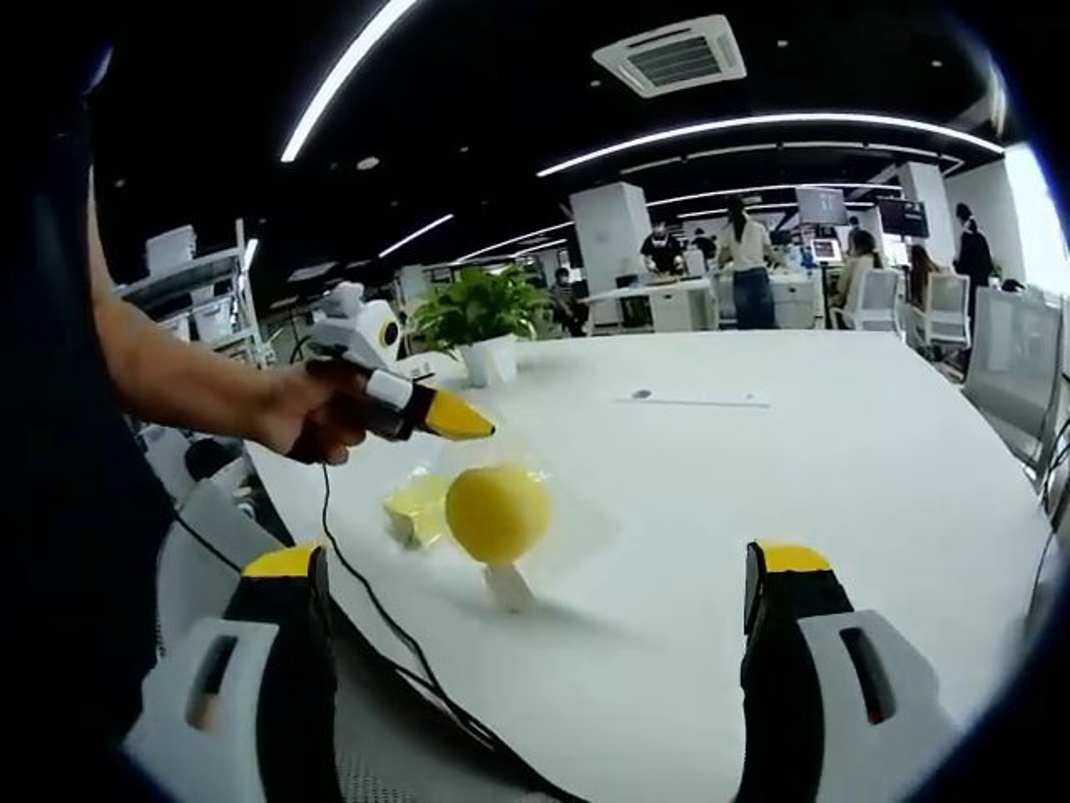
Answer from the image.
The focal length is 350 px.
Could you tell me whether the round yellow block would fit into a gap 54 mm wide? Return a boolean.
false
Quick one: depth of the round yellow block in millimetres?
~225 mm
